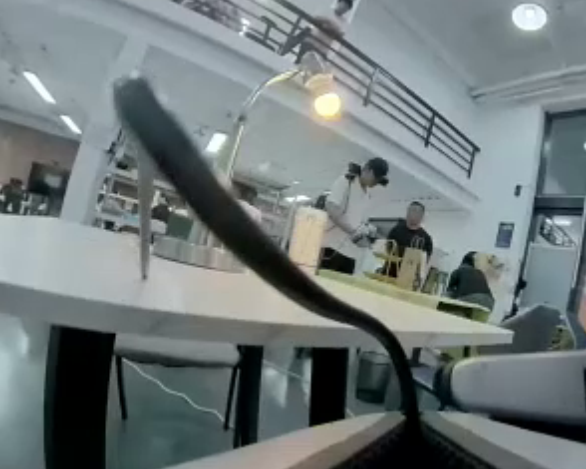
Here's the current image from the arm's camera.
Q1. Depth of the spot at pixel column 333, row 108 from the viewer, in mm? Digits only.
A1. 595

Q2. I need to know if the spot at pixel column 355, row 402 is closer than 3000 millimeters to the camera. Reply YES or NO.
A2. YES

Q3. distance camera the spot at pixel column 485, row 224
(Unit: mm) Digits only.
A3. 4344

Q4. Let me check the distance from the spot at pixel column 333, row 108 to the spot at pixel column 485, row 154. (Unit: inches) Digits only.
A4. 212.3

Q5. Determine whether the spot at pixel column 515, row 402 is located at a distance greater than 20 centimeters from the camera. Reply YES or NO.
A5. NO

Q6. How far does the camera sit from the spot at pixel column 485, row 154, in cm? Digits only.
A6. 465.6

